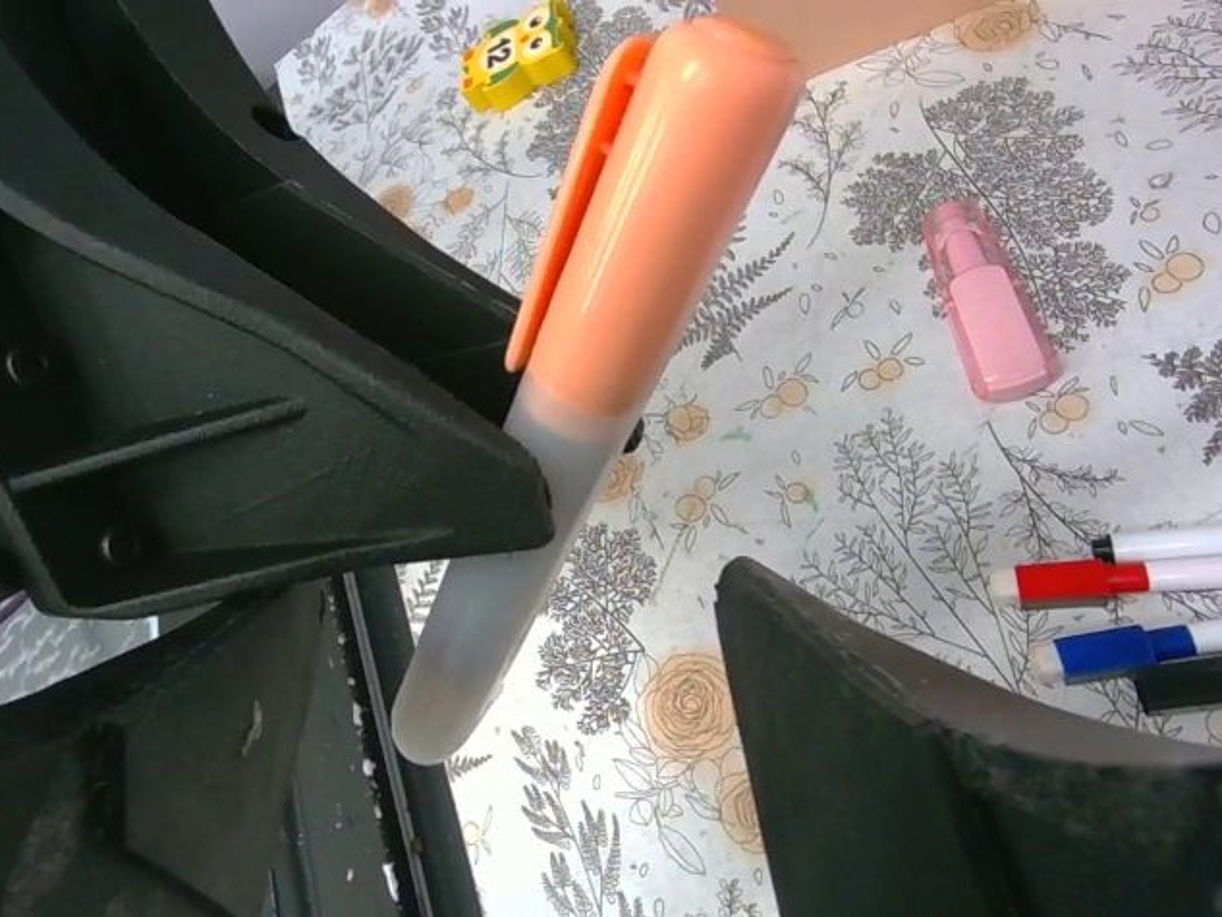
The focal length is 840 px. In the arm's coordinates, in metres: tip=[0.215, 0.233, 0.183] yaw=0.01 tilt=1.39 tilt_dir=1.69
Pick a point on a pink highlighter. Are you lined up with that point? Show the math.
Pink highlighter: pixel (1006, 352)
Spot straight below the gripper: (518, 575)
Offset right in the image ≈ 0.096 m
Offset up in the image ≈ 0.115 m
Image right, in the arm's axes = (cos(yaw), sin(yaw)) = (cos(0.01), sin(0.01)) = (1.000, 0.010)
Image up, in the arm's axes = (-sin(yaw), cos(yaw)) = (-0.010, 1.000)
Move = offset right * image right + offset up * image up = 0.096 * (1.000, 0.010) + 0.115 * (-0.010, 1.000) = (0.095, 0.116) m
New position = tip + move = (0.215, 0.233) + (0.095, 0.116) = (0.310, 0.349) m
Length of the move = sqrt(0.095^2 + 0.116^2) = 0.150 m
Lined up (within 0.02 m)? 0.150 >= 0.02, so no
